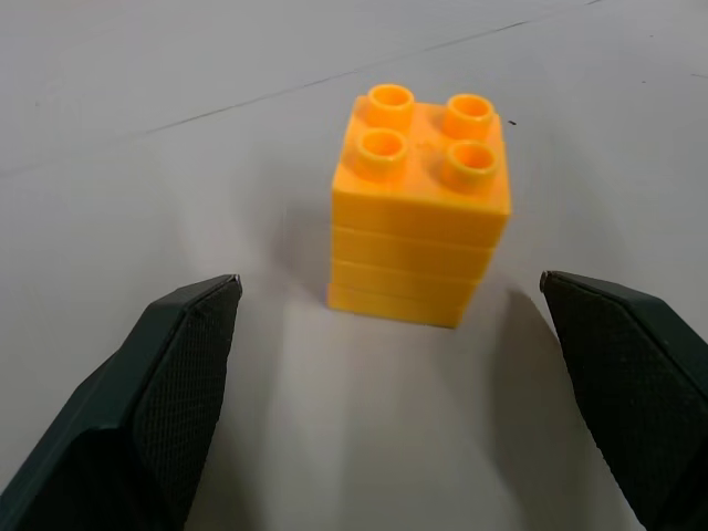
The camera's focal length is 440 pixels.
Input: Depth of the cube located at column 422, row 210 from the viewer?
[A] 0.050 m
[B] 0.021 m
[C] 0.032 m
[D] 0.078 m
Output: D
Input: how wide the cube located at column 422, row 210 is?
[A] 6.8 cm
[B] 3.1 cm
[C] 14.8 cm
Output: B
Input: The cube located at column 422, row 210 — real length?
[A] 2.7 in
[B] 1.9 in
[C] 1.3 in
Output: B
